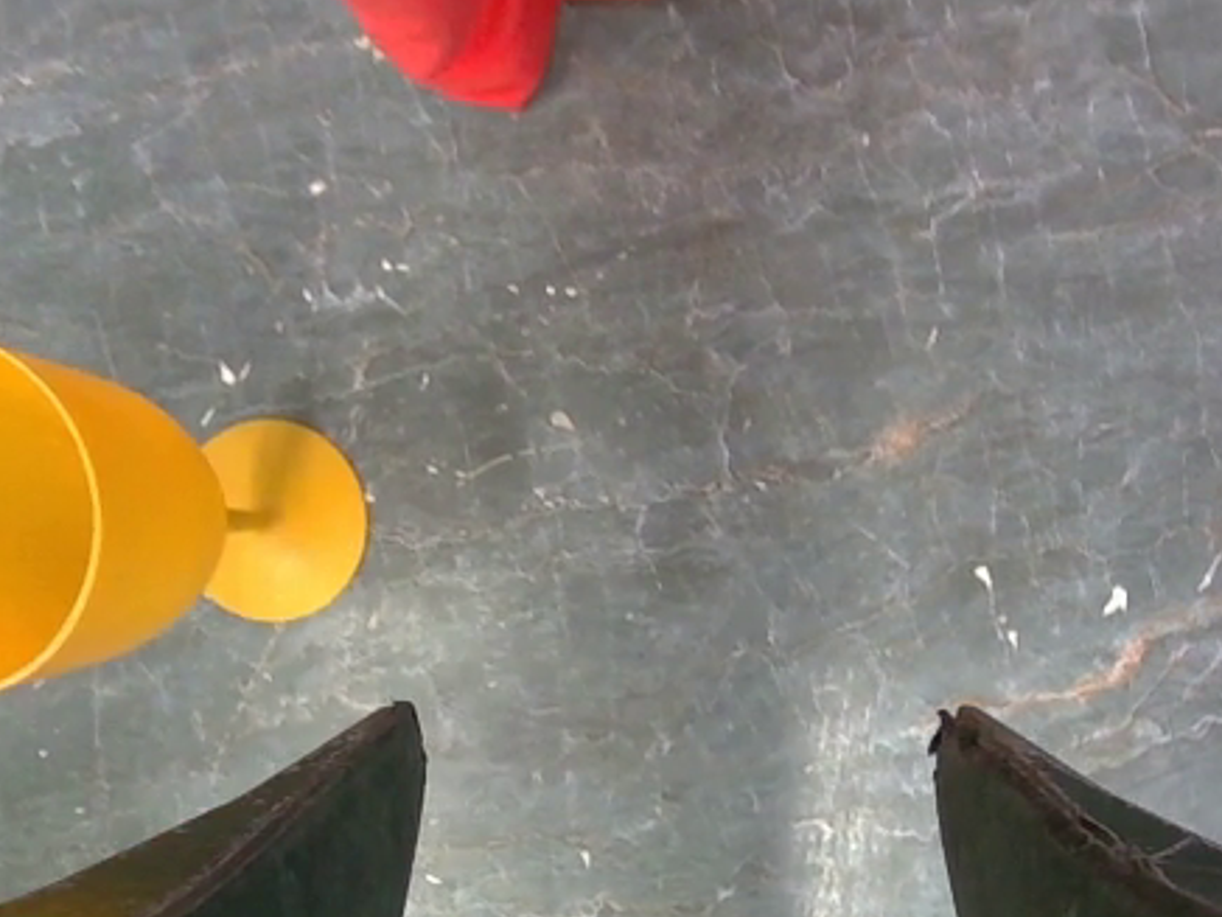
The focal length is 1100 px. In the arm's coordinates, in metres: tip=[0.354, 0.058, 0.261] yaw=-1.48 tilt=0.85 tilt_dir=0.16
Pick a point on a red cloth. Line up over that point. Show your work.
Red cloth: pixel (461, 15)
Going straight down, the gripper lands at: (737, 636)
Error right in the image ≈ -0.080 m
Error up in the image ≈ 0.189 m
Image right, in the arm's axes = (cos(yaw), sin(yaw)) = (cos(-1.48), sin(-1.48)) = (0.091, -0.996)
Image up, in the arm's axes = (-sin(yaw), cos(yaw)) = (0.996, 0.091)
Move = error right · image right + error up · image up = -0.080 · (0.091, -0.996) + 0.189 · (0.996, 0.091) = (0.181, 0.097) m
New position = tip + move = (0.354, 0.058) + (0.181, 0.097) = (0.535, 0.155) m
Length of the move = √(0.181² + 0.097²) = 0.205 m
Already lined up (within 0.02 m)? 0.205 ≥ 0.02, so no
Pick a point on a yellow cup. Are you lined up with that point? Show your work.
Yellow cup: pixel (7, 520)
Going straight down, the gripper lands at: (737, 636)
Error right in the image ≈ -0.203 m
Error up in the image ≈ 0.039 m
Image right, in the arm's axes = (cos(yaw), sin(yaw)) = (cos(-1.48), sin(-1.48)) = (0.091, -0.996)
Image up, in the arm's axes = (-sin(yaw), cos(yaw)) = (0.996, 0.091)
Move = error right · image right + error up · image up = -0.203 · (0.091, -0.996) + 0.039 · (0.996, 0.091) = (0.020, 0.206) m
New position = tip + move = (0.354, 0.058) + (0.020, 0.206) = (0.374, 0.264) m
Length of the move = √(0.020² + 0.206²) = 0.207 m
Lined up (within 0.02 m)? 0.207 ≥ 0.02, so no
